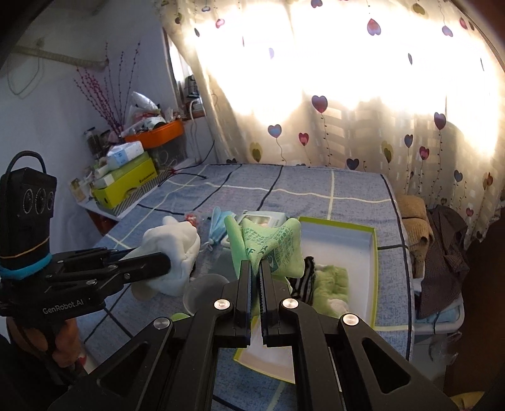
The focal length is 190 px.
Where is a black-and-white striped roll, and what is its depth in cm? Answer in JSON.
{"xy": [308, 278], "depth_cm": 25.8}
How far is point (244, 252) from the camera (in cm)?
13.2
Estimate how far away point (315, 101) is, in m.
0.554
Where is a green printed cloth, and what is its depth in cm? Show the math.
Location: (268, 243)
Edge pixels: (230, 246), (301, 246)
Size in pixels = 301 − 230 = 71 px
True size ≈ 5.4 cm
Depth = focal length × true size / size in pixels = 190 × 5.4 / 71 = 14.5 cm
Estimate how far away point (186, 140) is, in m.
0.876
